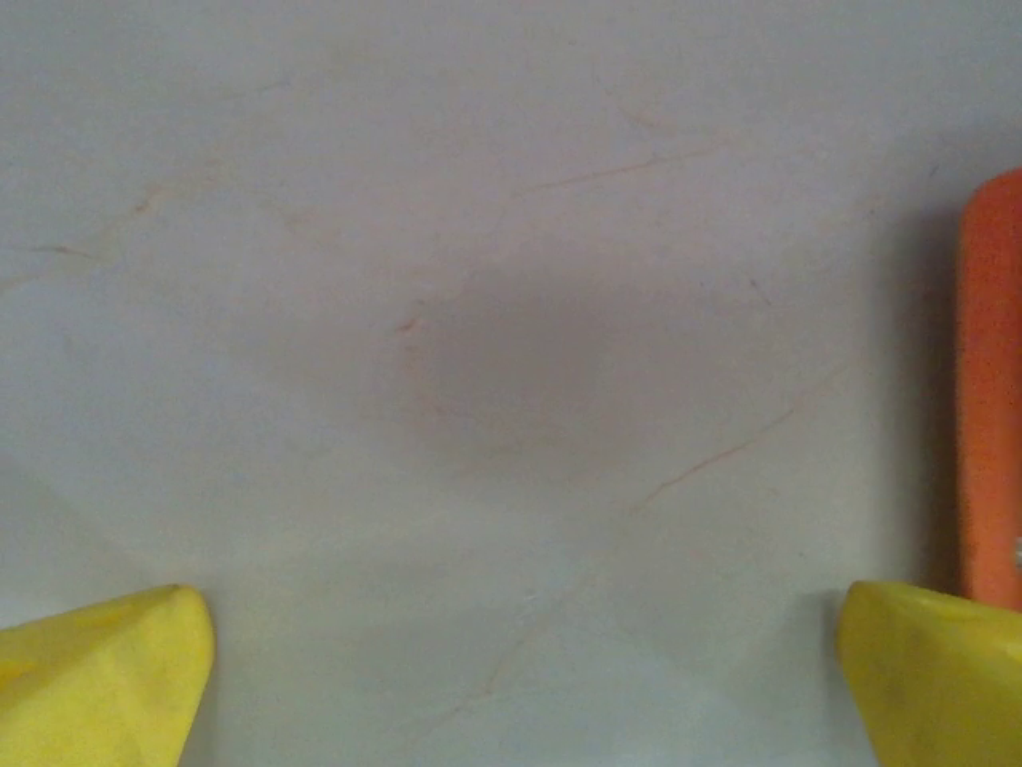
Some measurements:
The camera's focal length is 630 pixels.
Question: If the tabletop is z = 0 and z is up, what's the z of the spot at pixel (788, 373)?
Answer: About 0.000 m.

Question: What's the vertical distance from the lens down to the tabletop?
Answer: About 0.093 m.

